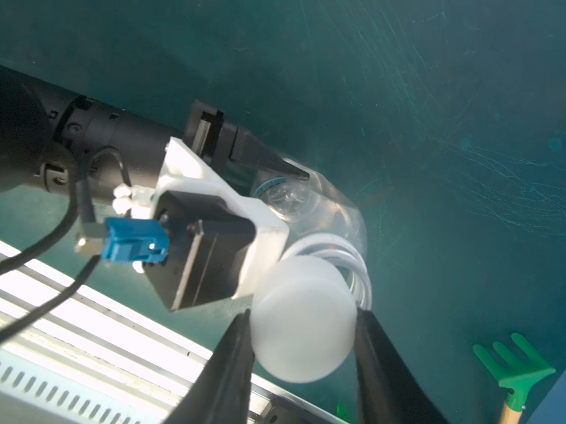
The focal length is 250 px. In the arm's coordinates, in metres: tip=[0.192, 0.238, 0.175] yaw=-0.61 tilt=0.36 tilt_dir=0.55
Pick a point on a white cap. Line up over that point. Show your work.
White cap: pixel (302, 336)
Going straight down, the gripper lands at: (295, 329)
Gap right in the image ~ 0.002 m
Gap up in the image ~ 0.003 m
Image right, in the arm's axes = (cos(yaw), sin(yaw)) = (cos(-0.61), sin(-0.61)) = (0.820, -0.573)
Image up, in the arm's axes = (-sin(yaw), cos(yaw)) = (0.573, 0.820)
Move = gap right * image right + gap up * image up = 0.002 * (0.820, -0.573) + 0.003 * (0.573, 0.820) = (0.003, 0.001) m
Target = tip + move = (0.192, 0.238) + (0.003, 0.001) = (0.195, 0.239) m
Length of the move = sqrt(0.003**2 + 0.001**2) = 0.003 m
Lined up to begin with (within 0.02 m)? 0.003 < 0.02, so yes
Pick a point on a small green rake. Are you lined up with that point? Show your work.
Small green rake: pixel (514, 368)
Going straight down, the gripper lands at: (295, 329)
Gap right in the image ~ 0.286 m
Gap up in the image ~ -0.173 m
Image right, in the arm's axes = (cos(yaw), sin(yaw)) = (cos(-0.61), sin(-0.61)) = (0.820, -0.573)
Image up, in the arm's axes = (-sin(yaw), cos(yaw)) = (0.573, 0.820)
Move = gap right * image right + gap up * image up = 0.286 * (0.820, -0.573) + (-0.173) * (0.573, 0.820) = (0.135, -0.306) m
Target = tip + move = (0.192, 0.238) + (0.135, -0.306) = (0.327, -0.068) m
Length of the move = sqrt(0.135**2 + (-0.306)**2) = 0.334 m
Lined up (within 0.02 m)? 0.334 >= 0.02, so no
